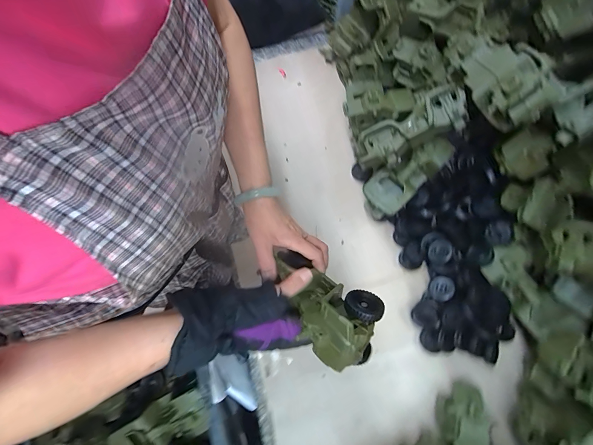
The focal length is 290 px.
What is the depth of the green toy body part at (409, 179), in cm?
53.4
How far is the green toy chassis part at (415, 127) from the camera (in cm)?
48.7
